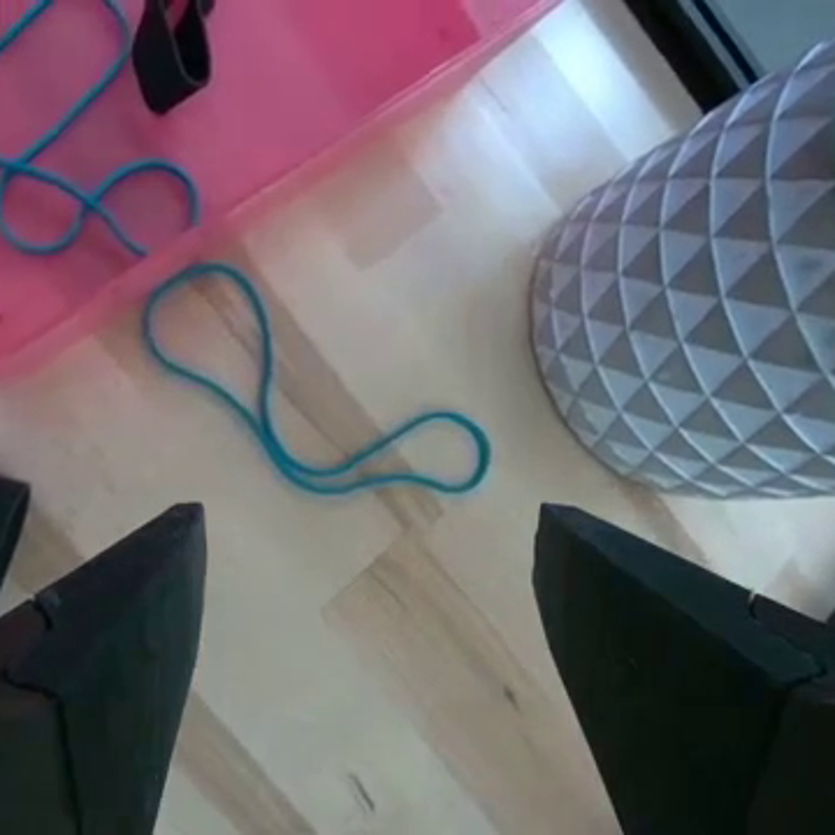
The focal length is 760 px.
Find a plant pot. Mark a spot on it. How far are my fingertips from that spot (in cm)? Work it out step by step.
Where the fingertips would meet: pixel (387, 545), depth ≈ 10.9 cm
Plant pot: pixel (727, 383), depth ≈ 20.7 cm
Ahead = object depth - fingertip depth = 20.7 - 10.9 = 9.8 cm
Right of the fingertips ≈ 10.4 cm
Down from the fingertips ≈ -2.8 cm
Straight-line distance = sqrt(ahead^2 + right^2 + down^2) = sqrt(9.8^2 + 10.4^2 + (-2.8)^2) = 14.6 cm
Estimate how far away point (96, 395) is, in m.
0.23
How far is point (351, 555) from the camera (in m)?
0.25
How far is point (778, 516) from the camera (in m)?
0.31
